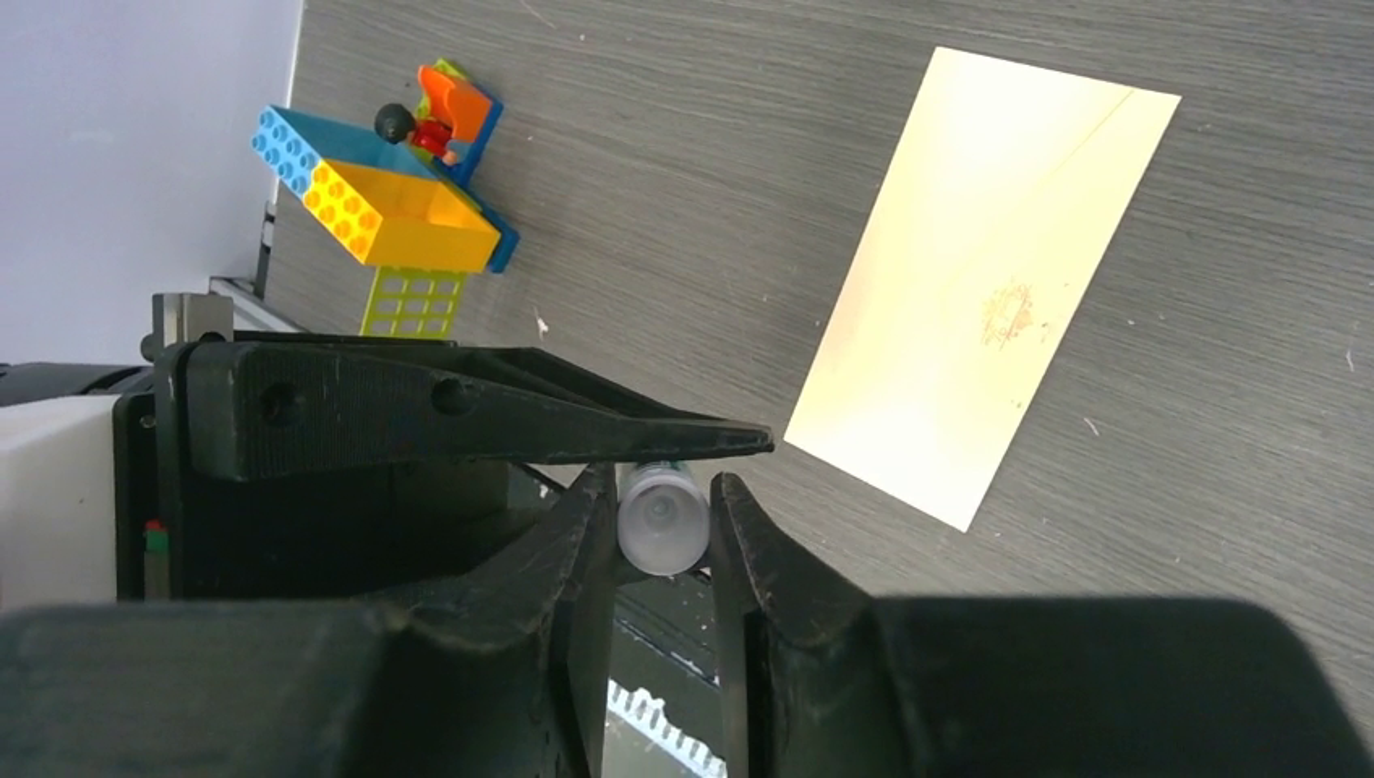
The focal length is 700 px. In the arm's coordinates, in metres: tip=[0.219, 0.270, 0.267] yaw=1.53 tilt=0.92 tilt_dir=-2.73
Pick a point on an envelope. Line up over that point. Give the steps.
Envelope: pixel (1028, 141)
Spot straight below the gripper: (664, 482)
Error right in the picture ≈ 0.052 m
Error up in the picture ≈ 0.125 m
Picture right, in the arm's axes = (cos(yaw), sin(yaw)) = (cos(1.53), sin(1.53)) = (0.041, 0.999)
Picture up, in the arm's axes = (-sin(yaw), cos(yaw)) = (-0.999, 0.041)
Move = error right · picture right + error up · picture up = 0.052 · (0.041, 0.999) + 0.125 · (-0.999, 0.041) = (-0.123, 0.057) m
New position = tip + move = (0.219, 0.270) + (-0.123, 0.057) = (0.096, 0.327) m
Distance to move = √((-0.123)² + 0.057²) = 0.136 m
Already lined up (within 0.02 m)? 0.136 ≥ 0.02, so no
